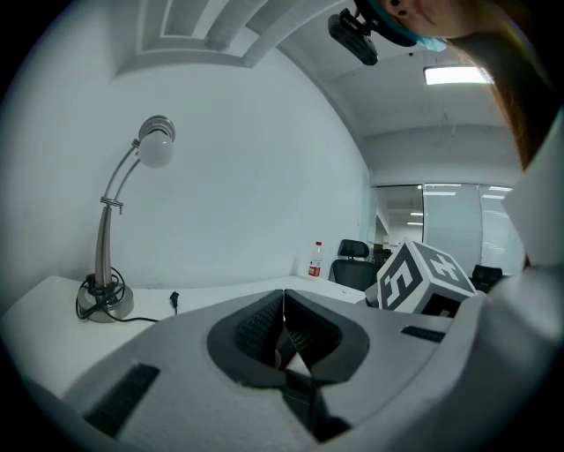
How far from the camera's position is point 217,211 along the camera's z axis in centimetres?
46.2

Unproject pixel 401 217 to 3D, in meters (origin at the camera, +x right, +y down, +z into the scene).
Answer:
(3.935, -0.239, 3.561)

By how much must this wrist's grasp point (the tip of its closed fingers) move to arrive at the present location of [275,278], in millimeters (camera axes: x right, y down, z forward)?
(-47, 229, 561)

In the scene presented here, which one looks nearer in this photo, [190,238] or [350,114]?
[190,238]

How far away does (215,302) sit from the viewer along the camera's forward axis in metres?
0.349

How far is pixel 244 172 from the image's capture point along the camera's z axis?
0.526 meters

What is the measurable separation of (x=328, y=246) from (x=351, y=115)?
2456mm

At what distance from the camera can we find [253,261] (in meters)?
0.578

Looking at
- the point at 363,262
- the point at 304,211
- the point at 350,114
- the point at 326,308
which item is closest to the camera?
the point at 326,308

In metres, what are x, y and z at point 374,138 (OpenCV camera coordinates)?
(1.925, -1.830, 2.191)

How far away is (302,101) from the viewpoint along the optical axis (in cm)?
75.9

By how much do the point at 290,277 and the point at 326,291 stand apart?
0.717 feet

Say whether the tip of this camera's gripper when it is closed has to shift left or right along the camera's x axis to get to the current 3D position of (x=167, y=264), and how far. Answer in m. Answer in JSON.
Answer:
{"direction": "left", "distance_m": 0.387}

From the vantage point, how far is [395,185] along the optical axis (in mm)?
1941

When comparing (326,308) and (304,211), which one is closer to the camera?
(326,308)

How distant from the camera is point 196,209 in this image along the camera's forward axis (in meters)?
0.413

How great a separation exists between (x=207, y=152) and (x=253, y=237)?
1.267ft

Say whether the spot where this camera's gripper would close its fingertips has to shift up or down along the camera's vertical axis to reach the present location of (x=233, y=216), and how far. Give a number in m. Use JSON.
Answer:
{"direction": "up", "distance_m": 0.085}

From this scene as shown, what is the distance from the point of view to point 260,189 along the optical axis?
584 millimetres

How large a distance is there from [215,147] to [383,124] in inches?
121.23

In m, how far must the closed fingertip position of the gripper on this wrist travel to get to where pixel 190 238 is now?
0.436

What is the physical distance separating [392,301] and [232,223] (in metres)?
0.517

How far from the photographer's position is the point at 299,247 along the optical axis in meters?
0.790

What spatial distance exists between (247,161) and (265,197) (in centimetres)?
17.7

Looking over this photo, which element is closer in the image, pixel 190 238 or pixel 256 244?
pixel 190 238

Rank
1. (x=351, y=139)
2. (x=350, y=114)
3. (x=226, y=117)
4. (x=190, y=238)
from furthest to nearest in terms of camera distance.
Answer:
(x=350, y=114)
(x=351, y=139)
(x=226, y=117)
(x=190, y=238)

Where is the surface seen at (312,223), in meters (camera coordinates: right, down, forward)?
(0.195, -0.007, 0.867)
